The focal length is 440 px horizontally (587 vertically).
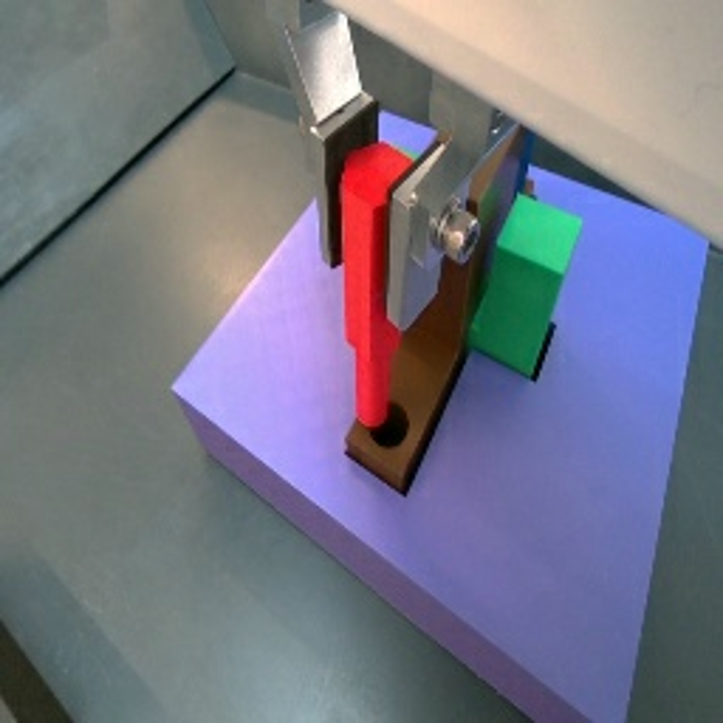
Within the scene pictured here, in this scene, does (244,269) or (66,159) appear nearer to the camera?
(244,269)

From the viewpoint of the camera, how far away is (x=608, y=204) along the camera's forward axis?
281 mm

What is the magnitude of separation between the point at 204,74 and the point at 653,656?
53.6 cm

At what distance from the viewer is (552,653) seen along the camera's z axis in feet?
0.550

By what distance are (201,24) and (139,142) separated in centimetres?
13.3

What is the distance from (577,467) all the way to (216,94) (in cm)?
46.0

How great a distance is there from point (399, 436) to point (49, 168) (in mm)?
374

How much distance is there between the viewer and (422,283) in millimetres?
142

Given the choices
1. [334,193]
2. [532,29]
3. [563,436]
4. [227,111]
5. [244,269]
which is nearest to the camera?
[532,29]

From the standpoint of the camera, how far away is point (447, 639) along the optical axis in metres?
0.204

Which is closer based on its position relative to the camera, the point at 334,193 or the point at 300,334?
the point at 334,193

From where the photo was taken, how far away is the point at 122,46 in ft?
1.432

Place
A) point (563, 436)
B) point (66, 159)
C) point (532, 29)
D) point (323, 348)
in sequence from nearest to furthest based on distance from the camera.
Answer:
point (532, 29) → point (563, 436) → point (323, 348) → point (66, 159)

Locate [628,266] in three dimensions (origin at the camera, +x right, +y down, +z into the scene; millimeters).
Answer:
(161, -41, 255)

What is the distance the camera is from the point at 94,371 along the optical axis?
1.042 feet

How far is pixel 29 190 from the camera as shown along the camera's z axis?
1.249ft

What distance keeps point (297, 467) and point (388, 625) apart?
8.0cm

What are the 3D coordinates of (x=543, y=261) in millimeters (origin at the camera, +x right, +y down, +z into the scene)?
(81, -32, 187)

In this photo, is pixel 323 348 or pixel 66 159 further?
pixel 66 159

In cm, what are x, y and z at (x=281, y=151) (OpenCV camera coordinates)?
(-7.0, -15.3, 42.6)

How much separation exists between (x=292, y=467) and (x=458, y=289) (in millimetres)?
100

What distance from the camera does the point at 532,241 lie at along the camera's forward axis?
19.3 centimetres

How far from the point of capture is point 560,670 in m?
0.165
